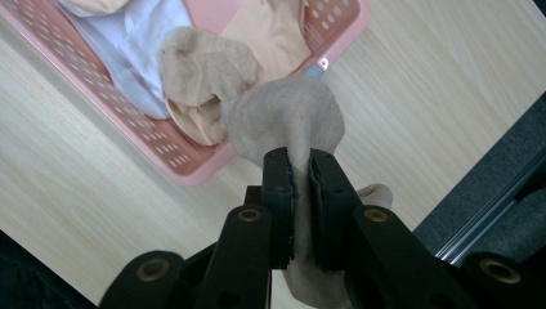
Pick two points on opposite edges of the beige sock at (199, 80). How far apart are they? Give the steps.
Physical size ≈ 9.9 cm
Opposite edges: (177, 124), (222, 37)
Size in the image = √((222 - 177)² + (124 - 37)²) = 98 px
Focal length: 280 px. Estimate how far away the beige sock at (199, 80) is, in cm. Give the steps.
Distance from the camera = focal length × physical size / size in the image = 280 × 9.9 / 98 = 28.3 cm
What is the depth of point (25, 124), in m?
0.28
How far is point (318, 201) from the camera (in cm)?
8.3
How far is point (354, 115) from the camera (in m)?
0.32
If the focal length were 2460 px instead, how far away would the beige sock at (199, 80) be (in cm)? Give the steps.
Distance from the camera = focal length × physical size / size in the image = 2460 × 9.9 / 98 = 248.5 cm
